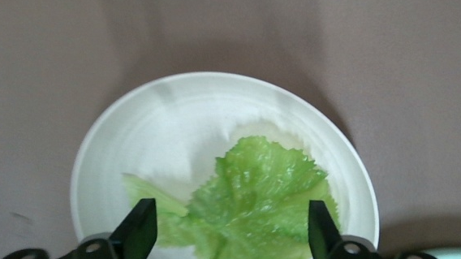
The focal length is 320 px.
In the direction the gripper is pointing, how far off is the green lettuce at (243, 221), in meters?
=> 0.071 meters
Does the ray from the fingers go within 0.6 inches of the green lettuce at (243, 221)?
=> nope
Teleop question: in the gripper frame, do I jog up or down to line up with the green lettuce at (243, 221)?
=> down
